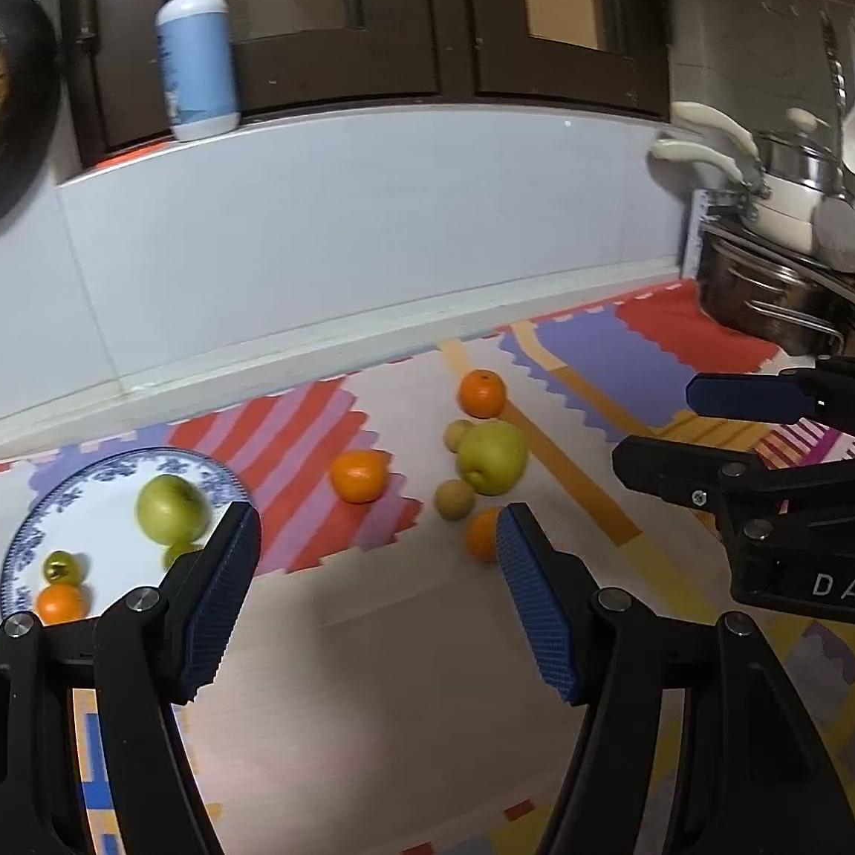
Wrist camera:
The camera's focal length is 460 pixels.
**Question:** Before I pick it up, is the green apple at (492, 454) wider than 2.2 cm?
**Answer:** yes

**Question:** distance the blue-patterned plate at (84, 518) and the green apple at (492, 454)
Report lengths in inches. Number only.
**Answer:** 12.5

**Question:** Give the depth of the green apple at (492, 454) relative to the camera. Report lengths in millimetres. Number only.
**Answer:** 286

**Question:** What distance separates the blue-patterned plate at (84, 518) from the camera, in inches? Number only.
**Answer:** 12.0

